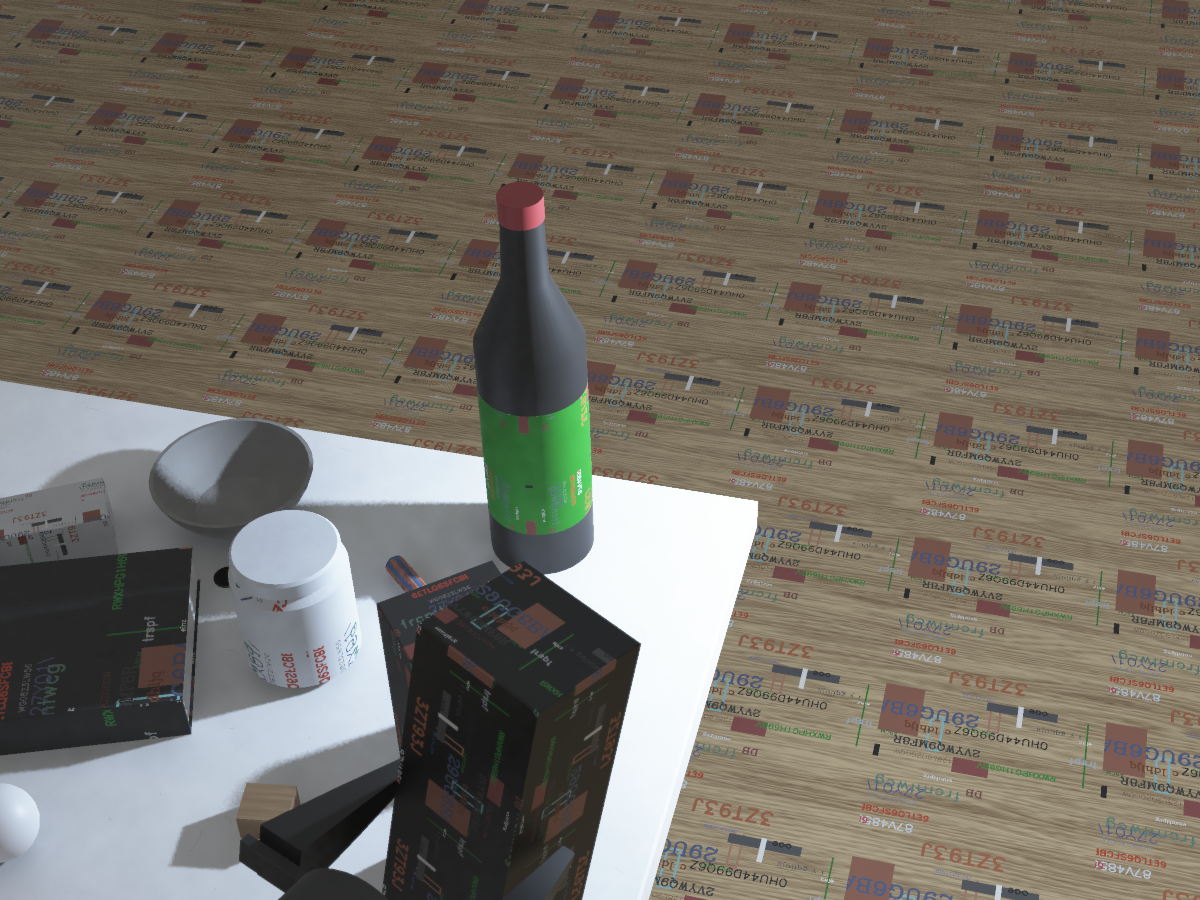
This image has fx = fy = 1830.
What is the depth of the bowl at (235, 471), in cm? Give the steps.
Actual size ≈ 11.7 cm
Edge pixels: (161, 509), (302, 439)
Size in the image = √((302 - 161)² + (509 - 439)²) = 157 px
Distance from the camera = focal length · actual size / size in the image = 1830 · 11.7 / 157 = 136.4 cm
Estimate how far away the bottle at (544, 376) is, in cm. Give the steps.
Actual size ≈ 7.4 cm
Edge pixels: (476, 381), (587, 374)
Size in the image = √((587 - 476)² + (381 - 374)²) = 111 px
Distance from the camera = focal length · actual size / size in the image = 1830 · 7.4 / 111 = 122.0 cm
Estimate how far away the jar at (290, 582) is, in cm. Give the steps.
Actual size ≈ 11.9 cm
Edge pixels: (277, 512), (311, 685)
Size in the image = √((311 - 277)² + (685 - 512)²) = 176 px
Distance from the camera = focal length · actual size / size in the image = 1830 · 11.9 / 176 = 123.7 cm
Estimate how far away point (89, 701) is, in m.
1.199
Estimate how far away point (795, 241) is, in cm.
279.3
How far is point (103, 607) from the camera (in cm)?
126.2
